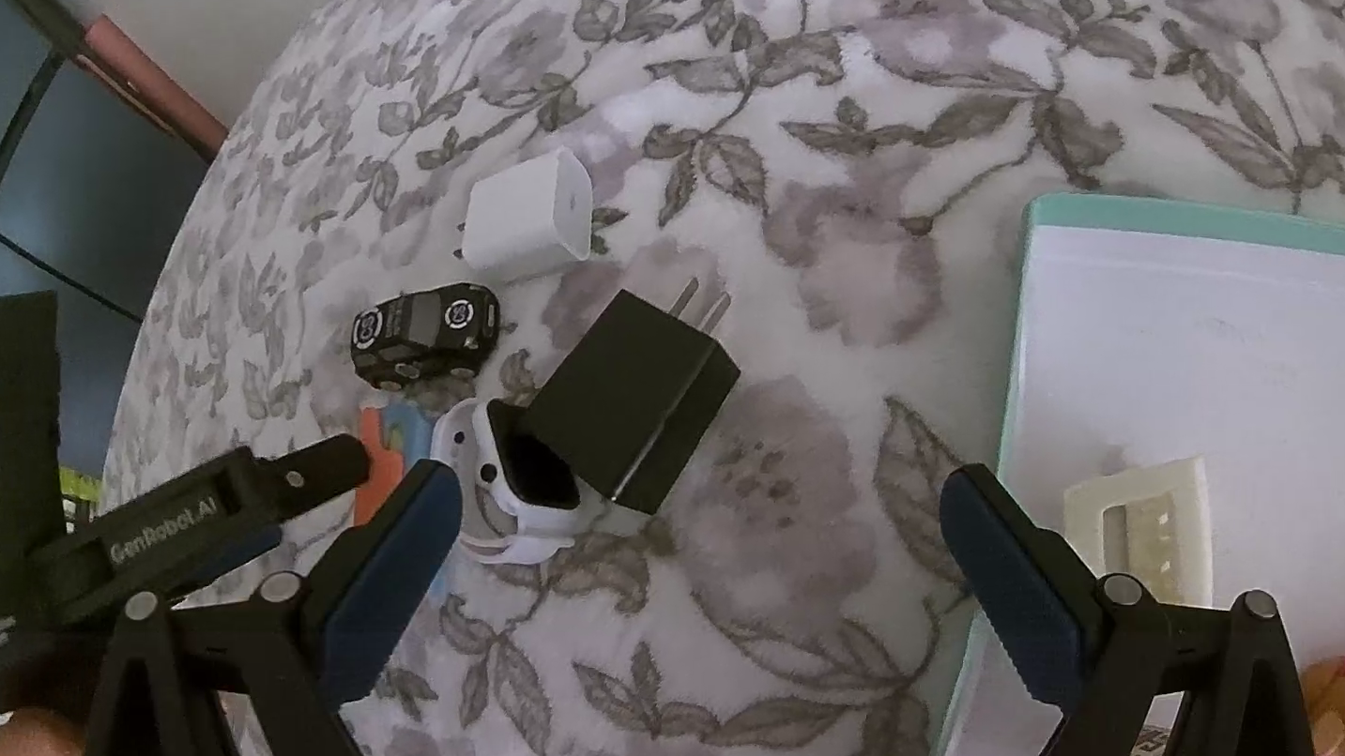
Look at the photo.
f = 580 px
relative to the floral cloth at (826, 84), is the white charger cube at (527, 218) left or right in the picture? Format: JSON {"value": "left"}
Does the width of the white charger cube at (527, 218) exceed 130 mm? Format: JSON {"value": false}
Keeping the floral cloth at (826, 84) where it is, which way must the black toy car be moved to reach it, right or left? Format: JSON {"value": "right"}
